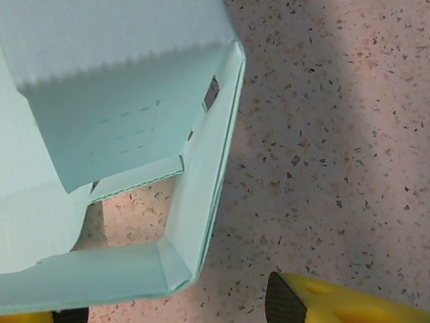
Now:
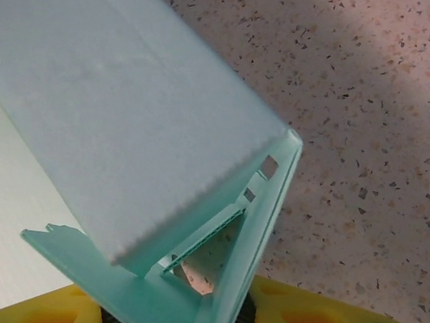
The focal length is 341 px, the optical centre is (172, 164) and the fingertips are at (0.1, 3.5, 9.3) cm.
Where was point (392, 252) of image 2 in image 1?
[301, 217]
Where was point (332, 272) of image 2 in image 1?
[246, 220]
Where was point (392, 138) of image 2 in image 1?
[336, 121]
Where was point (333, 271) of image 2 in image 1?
[247, 219]
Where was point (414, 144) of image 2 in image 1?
[352, 132]
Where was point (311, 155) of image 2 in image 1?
[263, 113]
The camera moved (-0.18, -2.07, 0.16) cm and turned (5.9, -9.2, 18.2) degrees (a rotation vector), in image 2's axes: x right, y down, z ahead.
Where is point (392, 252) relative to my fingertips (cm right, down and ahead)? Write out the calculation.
Match in image 1: (301, 217)
Lens distortion: small
Corrected for the turn = (301, 217) rotated by (-5.9, 9.2, -18.2) degrees = (388, 202)
Shift in y = 202 - 252 = -50 px
Pixels from centre = 202 - 164 = 38 px
Depth = (focal length * move down - pixels from centre * move ahead) / shift = (341 * (-2.07) - 38 * 0.16) / (-50) = (-705.87 - 6.08) / (-50) = -711.95 / (-50) = 14.2 cm
Right of the camera = (x - centre x) * depth / focal length = (392 - 172) * 14.2 / 341 = 9.2 cm
Down from the camera = (y - centre y) * depth / focal length = (252 - 164) * 14.2 / 341 = 3.7 cm
From the fingertips = (right, down, depth) - fingertips = (9.2, 3.7, 14.2) - (0.1, 3.5, 9.3) = (9.1, 0.2, 4.9) cm
If I closed now, would that point be between the fingertips? no
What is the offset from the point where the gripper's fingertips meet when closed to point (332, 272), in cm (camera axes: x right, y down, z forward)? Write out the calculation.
Match in image 1: (246, 220)
Lens distortion: small
Corrected for the turn = (246, 220) rotated by (-5.9, 9.2, -18.2) degrees = (328, 223)
Shift in y = 223 - 272 = -49 px
Pixels from centre = 223 - 164 = 59 px
Depth = (focal length * move down - pixels from centre * move ahead) / shift = (341 * (-2.07) - 59 * 0.16) / (-49) = (-705.87 - 9.44) / (-49) = -715.31 / (-49) = 14.6 cm
Right of the camera = (x - centre x) * depth / focal length = (332 - 172) * 14.6 / 341 = 6.9 cm
Down from the camera = (y - centre y) * depth / focal length = (272 - 164) * 14.6 / 341 = 4.6 cm
From the fingertips = (right, down, depth) - fingertips = (6.9, 4.6, 14.6) - (0.1, 3.5, 9.3) = (6.8, 1.1, 5.3) cm
If I closed now, would that point be between the fingertips? no
